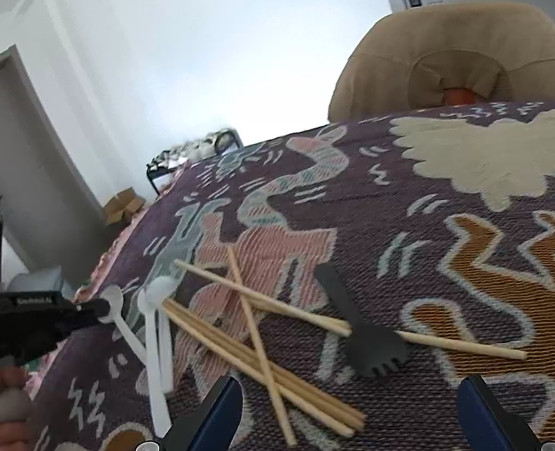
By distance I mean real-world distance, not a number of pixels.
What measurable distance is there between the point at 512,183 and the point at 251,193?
0.267m

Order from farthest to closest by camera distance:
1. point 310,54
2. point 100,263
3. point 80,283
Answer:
1. point 80,283
2. point 310,54
3. point 100,263

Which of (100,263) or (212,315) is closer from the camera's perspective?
(212,315)

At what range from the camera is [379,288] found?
0.637ft

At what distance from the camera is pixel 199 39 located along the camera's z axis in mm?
1625

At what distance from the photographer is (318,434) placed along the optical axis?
135 mm

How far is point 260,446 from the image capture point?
5.58 inches

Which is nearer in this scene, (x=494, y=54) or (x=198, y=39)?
(x=494, y=54)

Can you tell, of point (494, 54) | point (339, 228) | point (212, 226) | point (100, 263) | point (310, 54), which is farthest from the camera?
point (310, 54)

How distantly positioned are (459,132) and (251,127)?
164.3cm

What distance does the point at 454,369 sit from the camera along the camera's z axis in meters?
0.132

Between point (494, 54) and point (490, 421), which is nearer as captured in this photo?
point (490, 421)

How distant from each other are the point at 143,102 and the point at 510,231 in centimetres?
220.3

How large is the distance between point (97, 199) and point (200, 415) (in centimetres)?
277.0

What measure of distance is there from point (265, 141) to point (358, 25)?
117.1 cm

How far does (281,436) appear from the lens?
0.142 meters

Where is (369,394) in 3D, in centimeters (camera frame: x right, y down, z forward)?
(4.1, 7.9, 14.1)

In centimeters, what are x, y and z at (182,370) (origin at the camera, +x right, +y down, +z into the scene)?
(-6.6, 9.1, 20.6)

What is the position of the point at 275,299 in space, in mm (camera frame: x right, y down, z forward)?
(-2, 49, 225)

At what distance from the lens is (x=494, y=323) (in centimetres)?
14.1

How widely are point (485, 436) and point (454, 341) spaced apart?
8.1 cm

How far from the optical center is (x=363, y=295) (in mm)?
195

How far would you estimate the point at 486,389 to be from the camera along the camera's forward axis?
0.252ft
